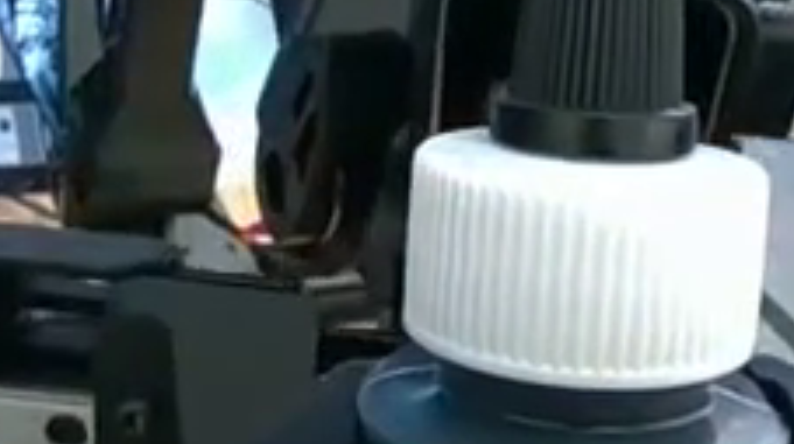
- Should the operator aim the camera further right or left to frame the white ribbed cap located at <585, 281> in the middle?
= right
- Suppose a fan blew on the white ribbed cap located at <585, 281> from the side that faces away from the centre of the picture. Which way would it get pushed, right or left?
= left
